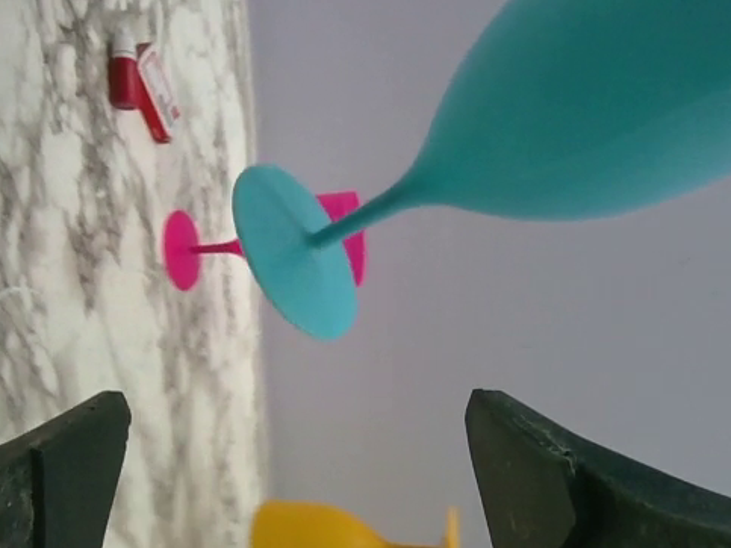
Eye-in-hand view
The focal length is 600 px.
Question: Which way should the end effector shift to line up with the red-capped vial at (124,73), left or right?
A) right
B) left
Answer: B)

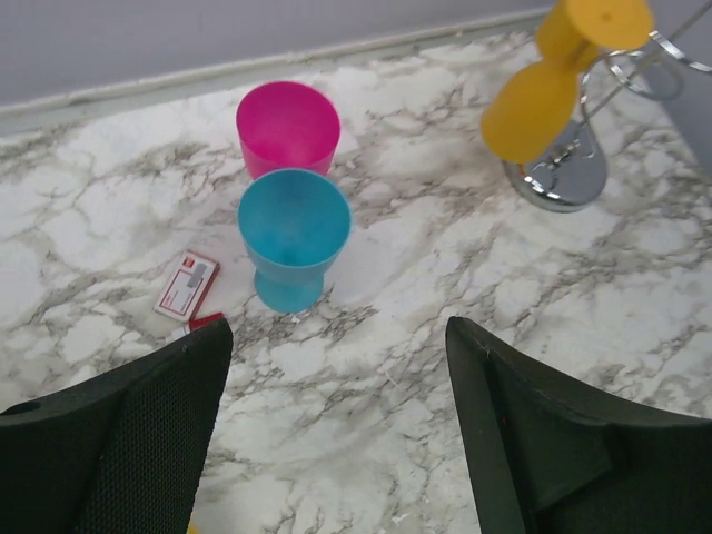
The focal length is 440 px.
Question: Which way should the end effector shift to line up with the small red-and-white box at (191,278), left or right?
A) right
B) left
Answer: B)

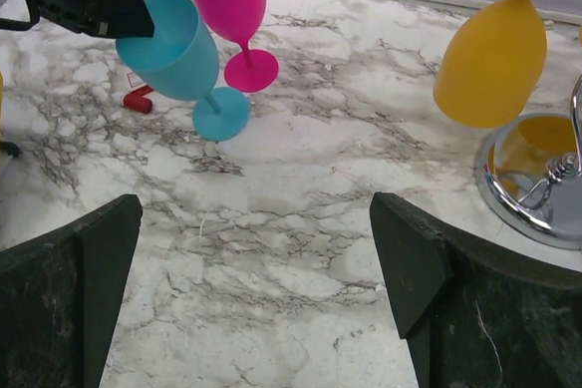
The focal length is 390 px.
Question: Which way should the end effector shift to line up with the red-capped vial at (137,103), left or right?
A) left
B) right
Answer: A)

